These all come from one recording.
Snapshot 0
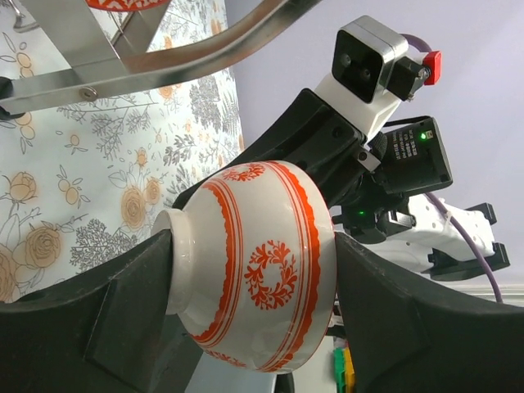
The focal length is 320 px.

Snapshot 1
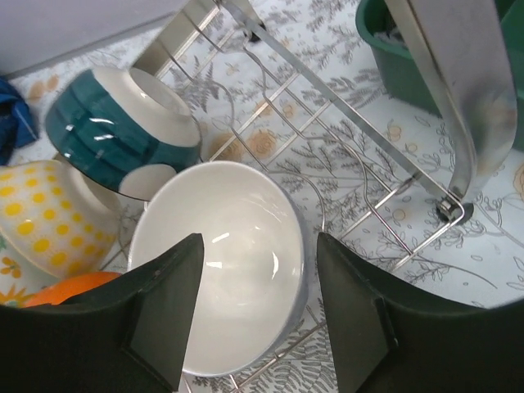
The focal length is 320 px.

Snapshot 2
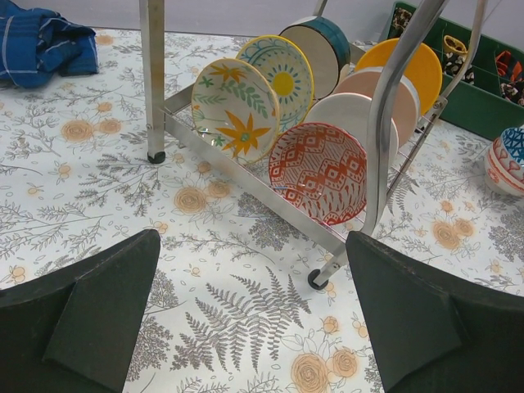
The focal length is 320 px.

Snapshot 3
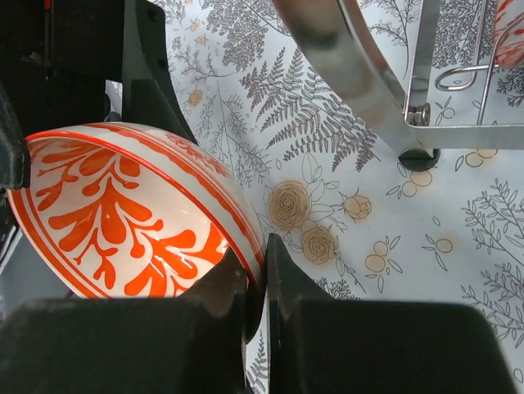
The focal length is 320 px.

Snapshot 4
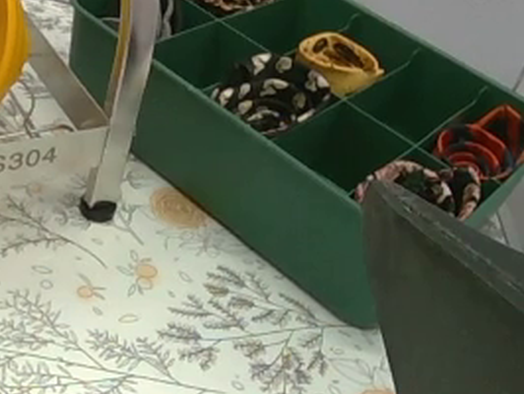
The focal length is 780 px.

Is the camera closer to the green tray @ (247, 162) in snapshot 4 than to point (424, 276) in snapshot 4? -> No.
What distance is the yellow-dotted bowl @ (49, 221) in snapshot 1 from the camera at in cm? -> The camera is 23.5 cm from the yellow-dotted bowl @ (49, 221) in snapshot 1.
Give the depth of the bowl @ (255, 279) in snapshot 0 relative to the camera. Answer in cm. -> Looks like 12.7 cm.
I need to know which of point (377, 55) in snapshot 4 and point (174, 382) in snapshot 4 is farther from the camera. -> Point (377, 55) in snapshot 4 is further away.
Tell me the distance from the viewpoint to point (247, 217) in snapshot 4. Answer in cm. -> That's 49.8 cm.
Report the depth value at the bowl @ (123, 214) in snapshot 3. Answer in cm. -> It's roughly 16.1 cm from the lens.
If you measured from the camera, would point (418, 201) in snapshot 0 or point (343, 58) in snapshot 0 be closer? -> Pretty sure it's point (343, 58) in snapshot 0.
